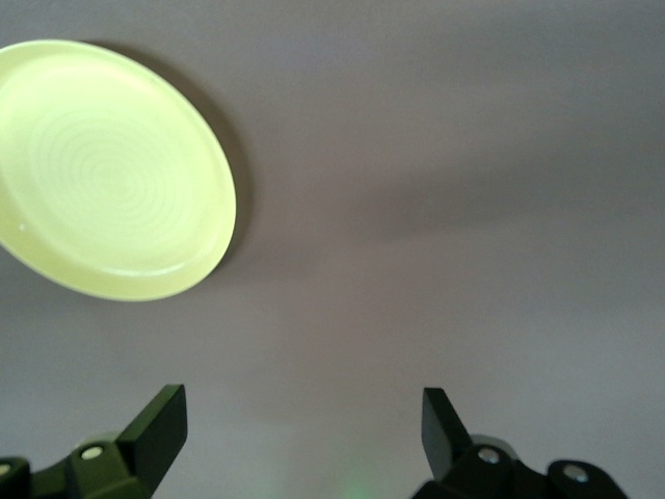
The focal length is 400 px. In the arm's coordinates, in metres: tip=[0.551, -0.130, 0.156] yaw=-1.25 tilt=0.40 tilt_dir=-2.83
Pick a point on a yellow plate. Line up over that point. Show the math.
Yellow plate: pixel (118, 194)
Where the gripper would land: (319, 224)
Offset right in the image ≈ -0.145 m
Offset up in the image ≈ 0.026 m
Image right, in the arm's axes = (cos(yaw), sin(yaw)) = (cos(-1.25), sin(-1.25)) = (0.315, -0.949)
Image up, in the arm's axes = (-sin(yaw), cos(yaw)) = (0.949, 0.315)
Move = offset right × image right + offset up × image up = -0.145 × (0.315, -0.949) + 0.026 × (0.949, 0.315) = (-0.021, 0.146) m
New position = tip + move = (0.551, -0.130) + (-0.021, 0.146) = (0.530, 0.016) m
Distance to move = √((-0.021)² + 0.146²) = 0.148 m
Lined up before the move (within 0.02 m)? 0.148 ≥ 0.02, so no
